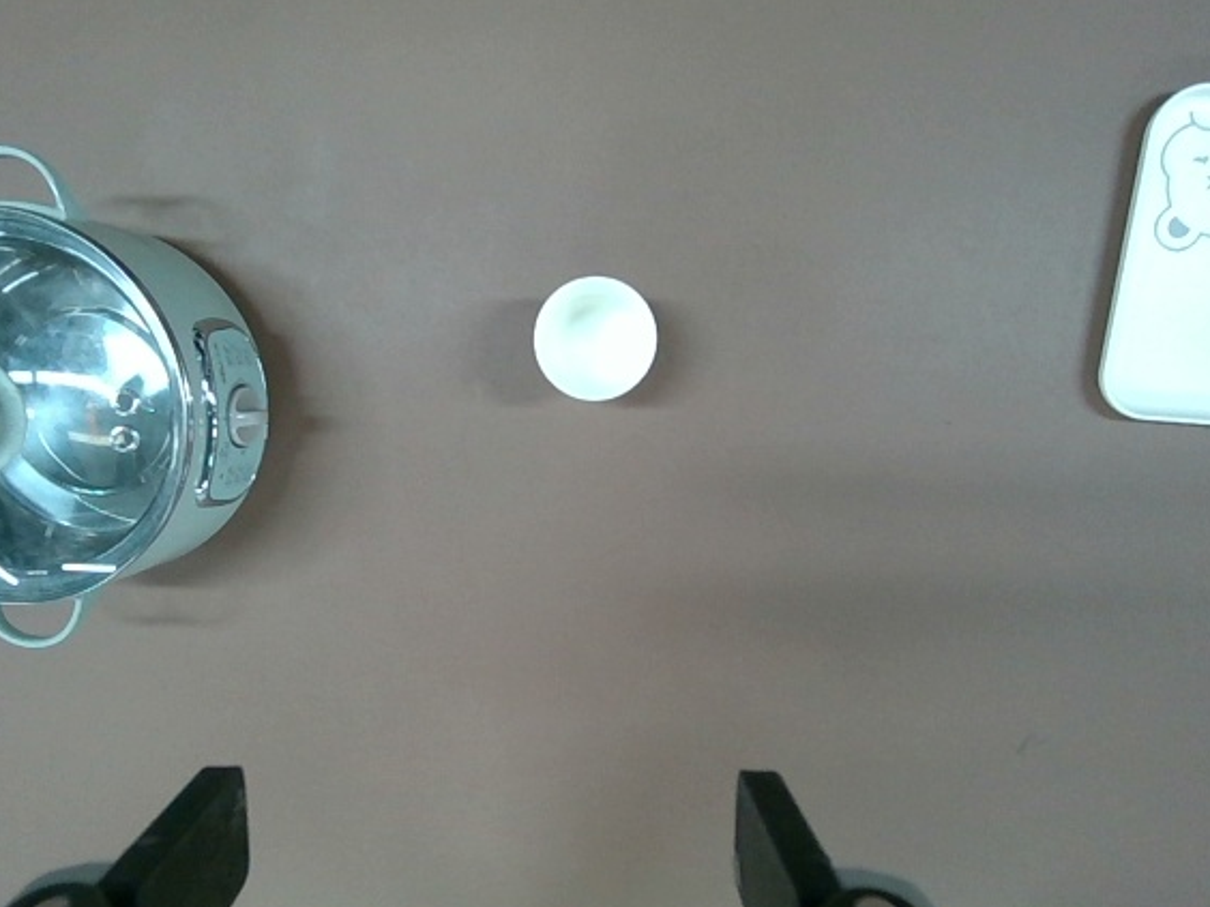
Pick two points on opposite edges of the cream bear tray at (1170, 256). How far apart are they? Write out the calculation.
True size ≈ 21.1 cm
Edges: (1160, 106), (1160, 421)
Size in pixels = 421 - 106 = 315 px
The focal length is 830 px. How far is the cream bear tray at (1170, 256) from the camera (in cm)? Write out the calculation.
Distance from the camera = focal length · true size / size in pixels = 830 · 21.1 / 315 = 55.6 cm
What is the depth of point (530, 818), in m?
0.670
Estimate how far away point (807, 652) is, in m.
0.633
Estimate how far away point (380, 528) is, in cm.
63.9
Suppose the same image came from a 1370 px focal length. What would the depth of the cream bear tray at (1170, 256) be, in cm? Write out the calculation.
Distance from the camera = focal length · true size / size in pixels = 1370 · 21.1 / 315 = 91.8 cm
